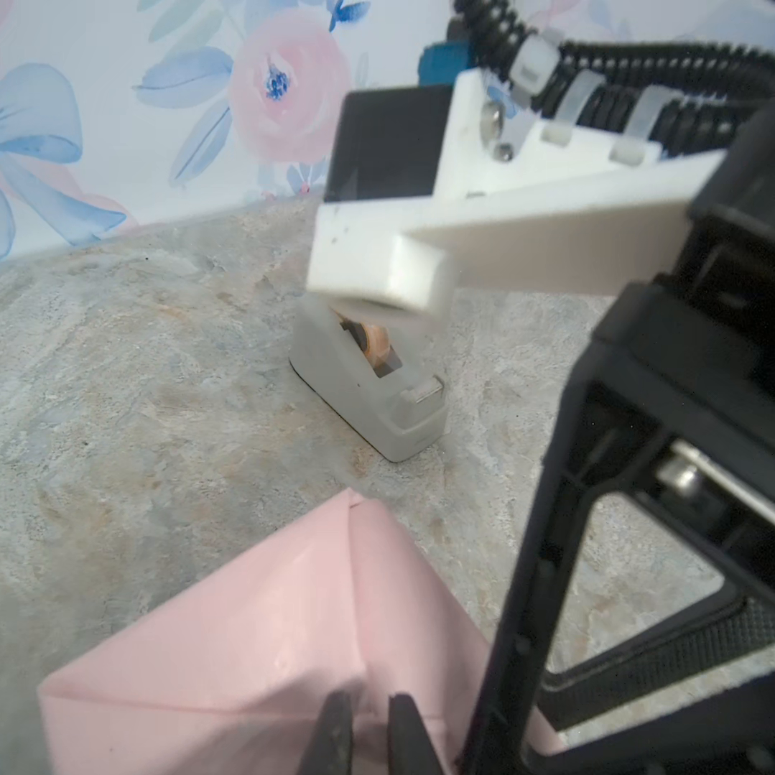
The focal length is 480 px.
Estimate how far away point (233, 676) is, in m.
0.091
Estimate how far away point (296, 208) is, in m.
0.484
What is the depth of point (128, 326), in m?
0.344
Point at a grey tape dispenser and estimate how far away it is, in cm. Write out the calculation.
Location: (368, 382)
Opposite edges: (299, 306), (437, 438)
Size in the image = √((437 - 299)² + (438 - 306)²) = 191 px
True size ≈ 12.0 cm
Depth = focal length · true size / size in the image = 480 · 12.0 / 191 = 30.2 cm
